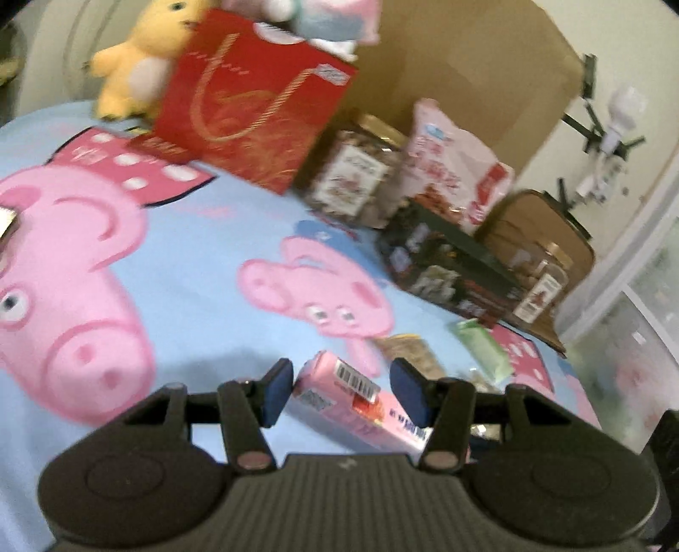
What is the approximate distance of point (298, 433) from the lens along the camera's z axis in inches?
6.52

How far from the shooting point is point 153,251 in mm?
197

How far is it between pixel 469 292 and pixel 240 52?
16.19 inches

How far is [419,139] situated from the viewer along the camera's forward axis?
0.436 meters

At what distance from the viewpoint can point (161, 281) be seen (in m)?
0.183

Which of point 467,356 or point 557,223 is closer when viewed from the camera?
point 467,356

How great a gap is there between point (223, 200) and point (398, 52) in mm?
358

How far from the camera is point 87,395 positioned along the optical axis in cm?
10.8

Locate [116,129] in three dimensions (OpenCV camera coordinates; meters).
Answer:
(-0.296, -0.208, 0.283)

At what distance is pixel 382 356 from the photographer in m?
0.258

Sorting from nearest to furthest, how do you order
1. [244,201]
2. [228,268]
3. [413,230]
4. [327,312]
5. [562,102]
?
[228,268] → [327,312] → [244,201] → [413,230] → [562,102]

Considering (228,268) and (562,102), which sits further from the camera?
(562,102)

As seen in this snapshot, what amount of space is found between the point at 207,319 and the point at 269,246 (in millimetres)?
117

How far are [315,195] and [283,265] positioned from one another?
0.169 metres

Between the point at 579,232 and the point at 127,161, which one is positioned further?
the point at 579,232

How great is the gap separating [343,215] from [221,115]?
21.3cm

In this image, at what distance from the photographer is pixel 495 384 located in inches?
12.84

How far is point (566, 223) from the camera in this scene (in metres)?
0.571

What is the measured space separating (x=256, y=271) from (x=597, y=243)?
82.6cm

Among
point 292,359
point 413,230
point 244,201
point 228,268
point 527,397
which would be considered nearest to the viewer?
point 527,397

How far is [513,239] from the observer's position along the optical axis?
58.8cm

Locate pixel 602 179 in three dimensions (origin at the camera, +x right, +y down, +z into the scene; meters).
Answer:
(0.527, -0.233, 0.464)

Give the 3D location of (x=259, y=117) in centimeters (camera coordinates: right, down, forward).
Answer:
(-10.5, -20.7, 32.4)
